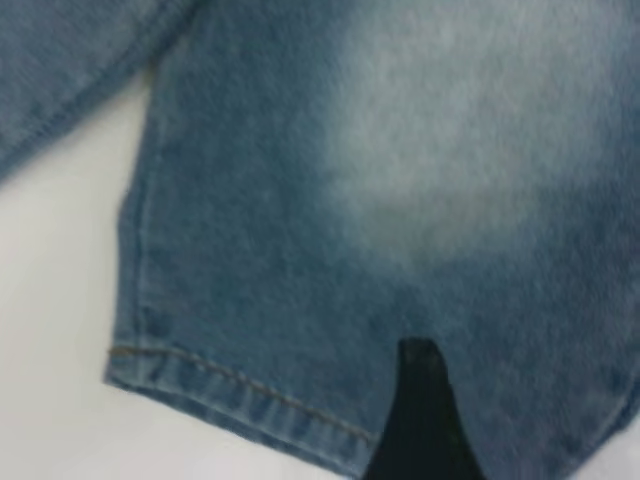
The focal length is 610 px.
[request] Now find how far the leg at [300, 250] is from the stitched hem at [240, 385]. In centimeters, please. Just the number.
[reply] 6.2
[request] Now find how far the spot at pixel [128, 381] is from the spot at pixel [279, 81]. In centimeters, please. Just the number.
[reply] 13.6
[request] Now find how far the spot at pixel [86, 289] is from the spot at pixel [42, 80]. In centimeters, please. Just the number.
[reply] 8.5
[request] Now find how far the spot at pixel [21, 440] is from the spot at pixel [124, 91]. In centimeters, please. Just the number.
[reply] 15.4
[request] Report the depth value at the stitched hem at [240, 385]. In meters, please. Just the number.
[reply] 0.251
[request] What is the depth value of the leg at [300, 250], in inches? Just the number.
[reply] 9.4
